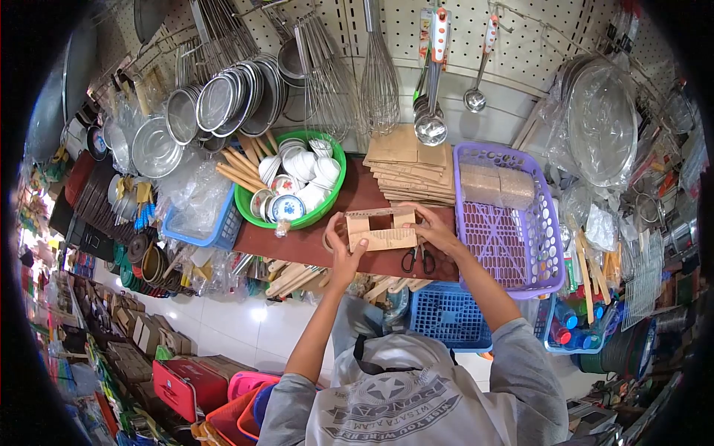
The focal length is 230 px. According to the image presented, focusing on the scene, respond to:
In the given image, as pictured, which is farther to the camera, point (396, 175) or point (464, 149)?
point (464, 149)

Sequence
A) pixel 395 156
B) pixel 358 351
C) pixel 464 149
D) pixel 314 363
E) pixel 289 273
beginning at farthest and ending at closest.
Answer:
pixel 289 273, pixel 464 149, pixel 395 156, pixel 358 351, pixel 314 363

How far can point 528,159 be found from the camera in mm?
593

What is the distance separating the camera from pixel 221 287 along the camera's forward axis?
1001 millimetres

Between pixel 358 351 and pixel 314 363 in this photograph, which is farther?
pixel 358 351

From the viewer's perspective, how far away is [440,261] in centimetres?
61.9

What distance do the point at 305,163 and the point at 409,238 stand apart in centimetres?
35.8

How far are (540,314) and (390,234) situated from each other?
77.6 cm

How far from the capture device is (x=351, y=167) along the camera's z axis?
2.547 ft

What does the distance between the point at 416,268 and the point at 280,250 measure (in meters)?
0.42

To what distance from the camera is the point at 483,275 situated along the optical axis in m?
0.39

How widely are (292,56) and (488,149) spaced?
25.01 inches

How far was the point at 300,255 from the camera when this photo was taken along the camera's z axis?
688mm

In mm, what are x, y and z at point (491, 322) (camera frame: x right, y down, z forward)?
(250, 195, 378)

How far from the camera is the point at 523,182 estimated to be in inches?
22.96

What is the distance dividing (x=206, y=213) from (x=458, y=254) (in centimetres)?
75.1

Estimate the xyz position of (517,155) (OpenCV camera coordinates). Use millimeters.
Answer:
(510, -232, 622)

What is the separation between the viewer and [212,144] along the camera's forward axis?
0.55 metres

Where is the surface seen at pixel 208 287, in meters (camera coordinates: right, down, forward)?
(-0.862, 0.343, 0.999)

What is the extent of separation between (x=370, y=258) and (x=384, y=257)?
39mm

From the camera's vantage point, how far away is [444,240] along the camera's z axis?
1.449 ft

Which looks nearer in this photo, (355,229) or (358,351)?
(355,229)

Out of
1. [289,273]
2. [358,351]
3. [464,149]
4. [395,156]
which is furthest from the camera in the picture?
[289,273]
